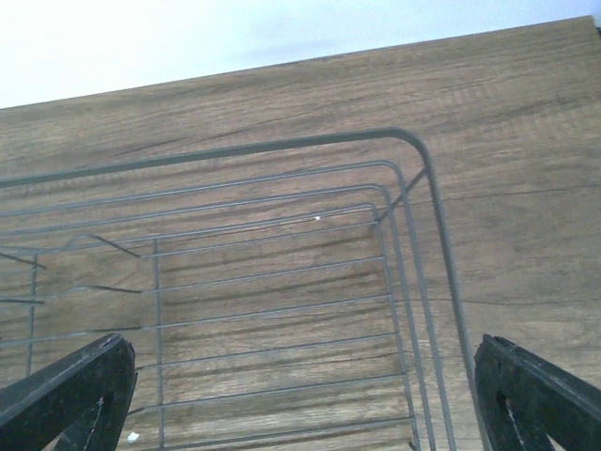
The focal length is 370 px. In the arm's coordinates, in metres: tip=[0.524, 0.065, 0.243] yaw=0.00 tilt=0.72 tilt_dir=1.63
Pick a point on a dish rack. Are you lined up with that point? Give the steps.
Dish rack: at (266, 293)
Where the gripper would land if lowered straight down: (317, 340)
Gap right in the picture ≈ -0.045 m
Gap up in the picture ≈ 0.039 m
Picture right, in the arm's axes = (cos(yaw), sin(yaw)) = (cos(0.00), sin(0.00)) = (1.000, 0.000)
Picture up, in the arm's axes = (-sin(yaw), cos(yaw)) = (0.000, 1.000)
Move = gap right × picture right + gap up × picture up = -0.045 × (1.000, 0.000) + 0.039 × (0.000, 1.000) = (-0.045, 0.039) m
New position = tip + move = (0.524, 0.065) + (-0.045, 0.039) = (0.479, 0.104) m
Distance to move = √((-0.045)² + 0.039²) = 0.060 m
Lined up (within 0.02 m)? 0.060 ≥ 0.02, so no
